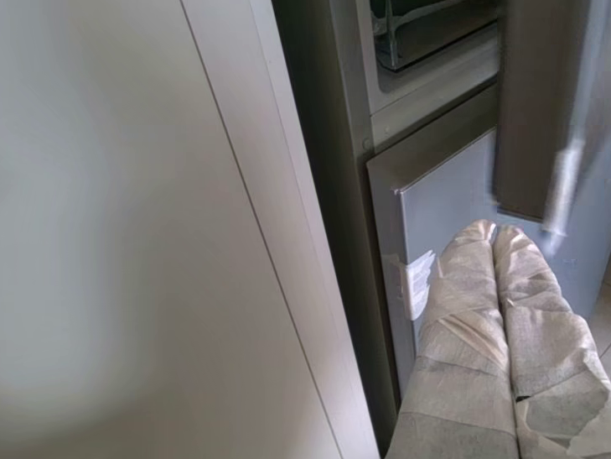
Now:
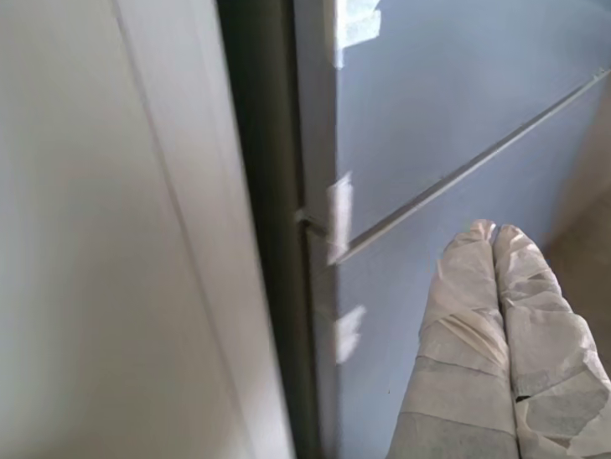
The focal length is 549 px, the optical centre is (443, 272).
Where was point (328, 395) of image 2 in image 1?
[405, 362]
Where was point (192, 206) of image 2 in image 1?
[244, 133]
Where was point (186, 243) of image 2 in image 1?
[241, 177]
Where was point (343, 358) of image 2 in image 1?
[417, 315]
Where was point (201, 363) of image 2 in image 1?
[270, 321]
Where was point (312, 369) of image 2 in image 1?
[386, 334]
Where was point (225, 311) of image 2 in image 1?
[289, 262]
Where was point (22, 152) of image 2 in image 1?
[58, 49]
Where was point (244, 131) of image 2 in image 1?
[293, 57]
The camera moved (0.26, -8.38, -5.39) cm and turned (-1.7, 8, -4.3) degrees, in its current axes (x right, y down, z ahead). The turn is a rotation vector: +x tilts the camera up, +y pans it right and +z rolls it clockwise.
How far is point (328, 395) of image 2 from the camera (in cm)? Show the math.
In image 1: (405, 362)
Lens distortion: small
With the camera's turn undone = (405, 362) rotated by (1.7, -8, 4.3) degrees = (321, 341)
Parallax in y = 341 − 395 = -54 px
Pixels from centre = 341 − 272 = 69 px
Depth = (focal length × move down − pixels from centre × move ahead) ÷ parallax = (549 × (-8.38) − 69 × (-5.39)) ÷ (-54) = (-4600.62 − (-371.91)) ÷ (-54) = -4228.71 ÷ (-54) = 78.3 cm
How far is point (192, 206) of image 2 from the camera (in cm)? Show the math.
In image 1: (244, 133)
Lens distortion: small
With the camera's turn undone = (244, 133) rotated by (1.7, -8, 4.3) degrees = (163, 88)
Parallax in y = 88 − 206 = -118 px
Pixels from centre = 88 − 272 = -184 px
Depth = (focal length × move down − pixels from centre × move ahead) ÷ parallax = (549 × (-8.38) − (-184) × (-5.39)) ÷ (-118) = (-4600.62 − 991.76) ÷ (-118) = -5592.38 ÷ (-118) = 47.4 cm
